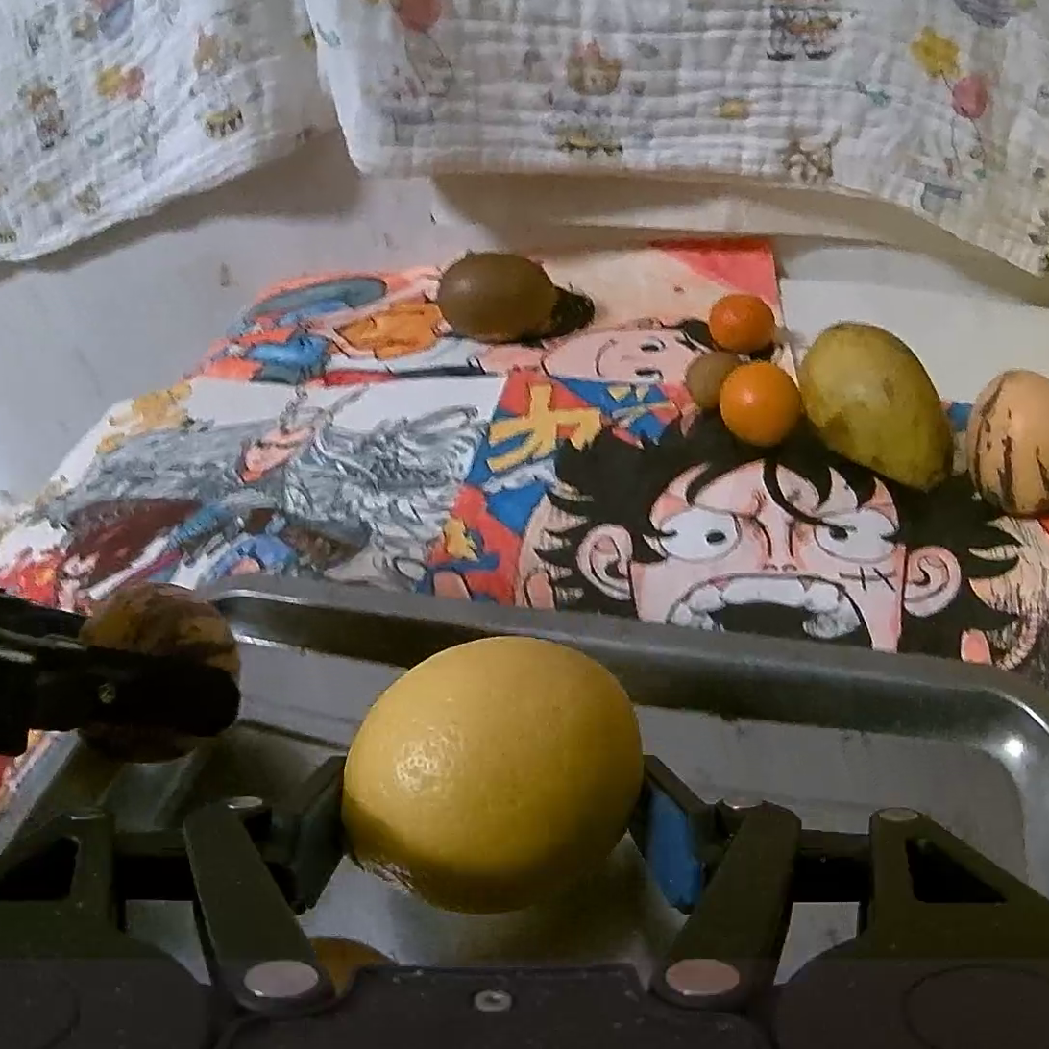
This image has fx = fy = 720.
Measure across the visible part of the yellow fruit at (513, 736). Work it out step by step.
Actual span ≈ 5.1 cm
Edge pixels: (430, 902), (559, 645)
Apparent span = √((559 - 430)² + (902 - 645)²) = 288 px
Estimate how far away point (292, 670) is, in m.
0.231
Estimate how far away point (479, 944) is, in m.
0.157
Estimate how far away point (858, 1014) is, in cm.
4.7
